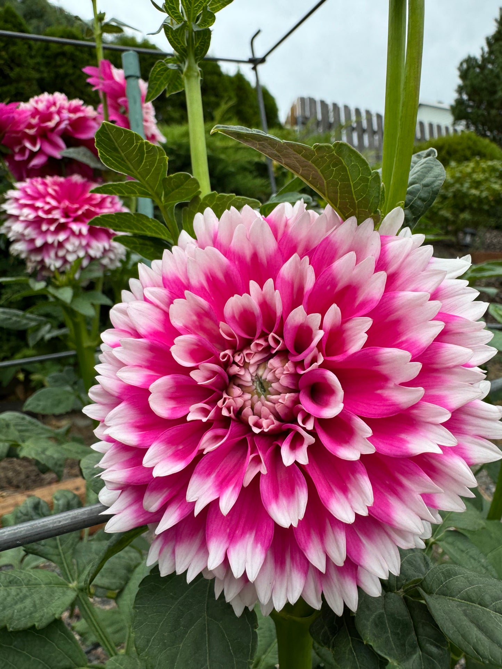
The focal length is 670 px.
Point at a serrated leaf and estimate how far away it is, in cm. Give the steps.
Pixel: (322, 170)
Edge pixels: (217, 125), (379, 199)
Size in the image = sqrt((379 - 217)^2 + (199 - 125)^2) = 178 px
Actual size: about 9.6 cm
Distance = focal length * actual size / size in the image = 670 * 9.6 / 178 = 36.1 cm
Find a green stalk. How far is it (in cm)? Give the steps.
Pixel: (196, 124)
Edge pixels: (189, 40), (203, 197)
Size in the image = sqrt((203 - 189)^2 + (197 - 40)^2) = 158 px
Actual size: about 11.2 cm
Distance = focal length * actual size / size in the image = 670 * 11.2 / 158 = 47.5 cm
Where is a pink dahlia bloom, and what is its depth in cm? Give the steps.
Pixel: (119, 98)
Edge pixels: (91, 65), (161, 141)
Size in the image = sqrt((161 - 91)^2 + (141 - 65)^2) = 103 px
Actual size: about 12.7 cm
Distance = focal length * actual size / size in the image = 670 * 12.7 / 103 = 82.6 cm
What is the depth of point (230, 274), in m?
0.369
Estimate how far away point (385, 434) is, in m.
0.348
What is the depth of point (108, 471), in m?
0.358
